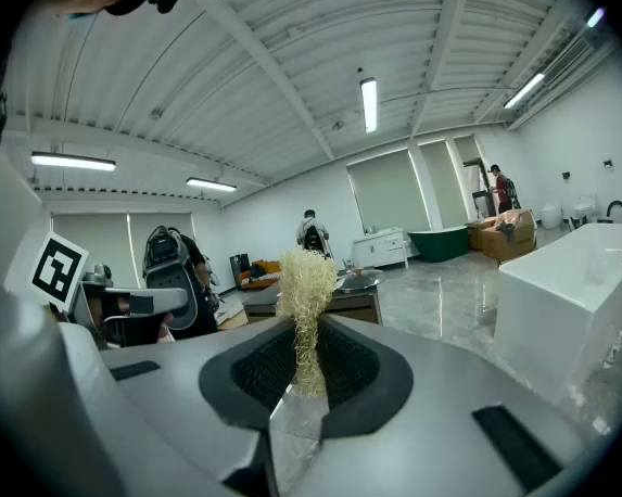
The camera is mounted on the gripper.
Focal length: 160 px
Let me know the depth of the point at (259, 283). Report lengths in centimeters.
roughly 394.8 cm
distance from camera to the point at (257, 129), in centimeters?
roughly 215.6 cm
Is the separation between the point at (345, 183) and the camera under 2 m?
no
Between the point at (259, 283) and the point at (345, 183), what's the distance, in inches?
roughly 127.0 in
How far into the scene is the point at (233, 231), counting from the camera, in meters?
roughly 4.930 m
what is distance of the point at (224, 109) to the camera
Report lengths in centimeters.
roughly 152.5 cm
